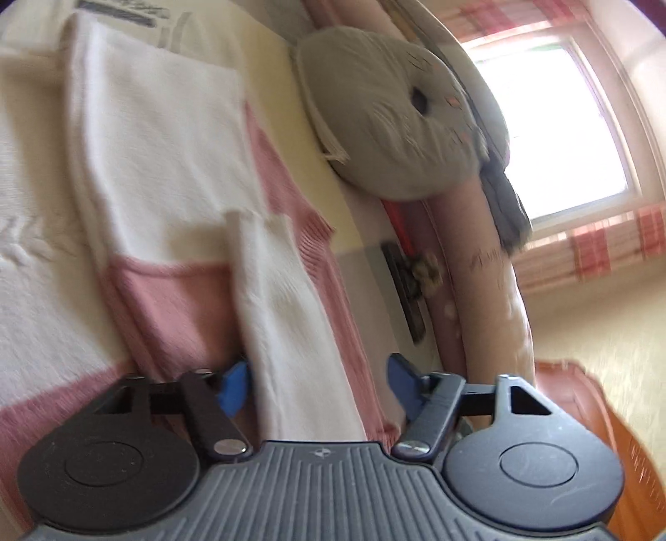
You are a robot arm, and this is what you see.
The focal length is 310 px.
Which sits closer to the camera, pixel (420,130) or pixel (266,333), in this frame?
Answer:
Pixel (266,333)
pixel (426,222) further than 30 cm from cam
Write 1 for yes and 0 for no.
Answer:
1
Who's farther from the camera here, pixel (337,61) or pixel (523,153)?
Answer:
Pixel (523,153)
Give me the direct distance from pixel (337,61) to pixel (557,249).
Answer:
207.9 cm
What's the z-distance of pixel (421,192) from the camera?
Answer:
43.5 cm
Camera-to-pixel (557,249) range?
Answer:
167.3 cm
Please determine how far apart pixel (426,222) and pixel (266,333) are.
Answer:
47.8 cm
